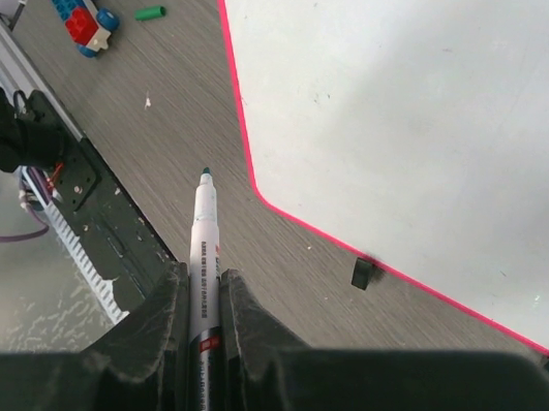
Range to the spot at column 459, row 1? 21.7 cm.
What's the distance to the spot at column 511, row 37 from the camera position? 21.5 cm.
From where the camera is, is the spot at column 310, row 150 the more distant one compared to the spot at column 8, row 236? No.
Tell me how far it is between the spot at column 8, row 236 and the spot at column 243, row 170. 42.3 cm.
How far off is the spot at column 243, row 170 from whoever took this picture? 47.0 cm.
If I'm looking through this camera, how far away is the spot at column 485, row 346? 36.6 cm.
